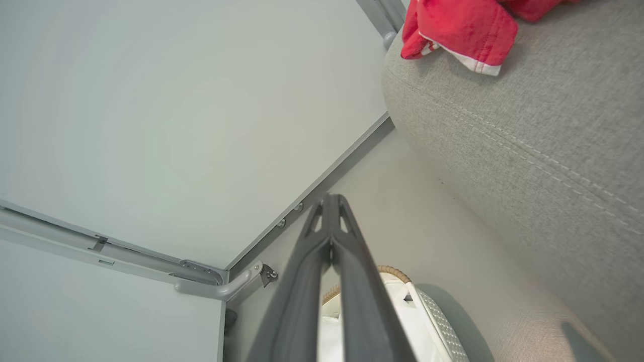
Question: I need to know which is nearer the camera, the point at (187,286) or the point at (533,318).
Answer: the point at (533,318)

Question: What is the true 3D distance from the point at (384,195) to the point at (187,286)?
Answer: ~66.4 centimeters

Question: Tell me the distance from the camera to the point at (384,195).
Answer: ~66.0 centimeters

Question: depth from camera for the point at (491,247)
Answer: ~42.7 centimeters

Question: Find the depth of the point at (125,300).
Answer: ~63.5 centimeters

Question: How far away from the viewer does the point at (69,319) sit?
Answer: ~52.8 centimeters

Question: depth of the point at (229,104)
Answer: ~59.3 centimeters

